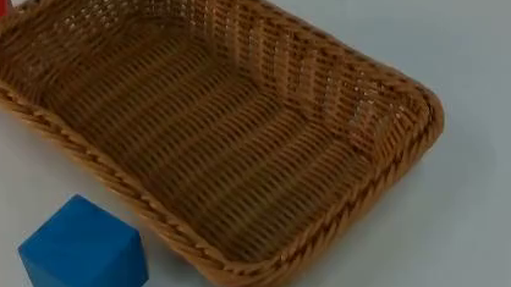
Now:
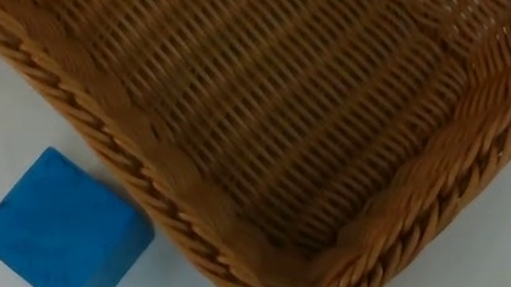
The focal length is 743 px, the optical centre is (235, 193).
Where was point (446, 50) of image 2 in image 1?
[357, 151]
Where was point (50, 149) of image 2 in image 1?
[76, 195]
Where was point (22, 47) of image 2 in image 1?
[62, 131]
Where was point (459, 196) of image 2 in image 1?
[360, 203]
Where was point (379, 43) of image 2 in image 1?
[309, 148]
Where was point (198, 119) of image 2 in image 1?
[182, 196]
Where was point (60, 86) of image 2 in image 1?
[87, 152]
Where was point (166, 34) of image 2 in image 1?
[160, 146]
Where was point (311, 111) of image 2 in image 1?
[263, 188]
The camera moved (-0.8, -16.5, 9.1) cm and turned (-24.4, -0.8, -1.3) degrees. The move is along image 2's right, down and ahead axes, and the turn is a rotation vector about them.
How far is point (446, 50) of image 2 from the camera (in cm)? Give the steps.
In image 1: (357, 151)
Lens distortion: small
With the camera's turn undone = (357, 151) rotated by (24.4, 0.8, 1.3) degrees = (389, -193)
Shift in y = -193 - 50 = -243 px
Pixels from centre = -193 - 193 = -386 px
Depth = (focal length * move down - pixels from centre * move ahead) / shift = (743 * (-16.5) - (-386) * 9.1) / (-243) = (-12259.5 - (-3512.6)) / (-243) = -8746.9 / (-243) = 36.0 cm
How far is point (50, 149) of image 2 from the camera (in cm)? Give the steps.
In image 1: (76, 195)
Lens distortion: small
With the camera's turn undone = (76, 195) rotated by (24.4, 0.8, 1.3) degrees = (76, -145)
Shift in y = -145 - 149 = -294 px
Pixels from centre = -145 - 193 = -338 px
Depth = (focal length * move down - pixels from centre * move ahead) / shift = (743 * (-16.5) - (-338) * 9.1) / (-294) = (-12259.5 - (-3075.8)) / (-294) = -9183.7 / (-294) = 31.2 cm
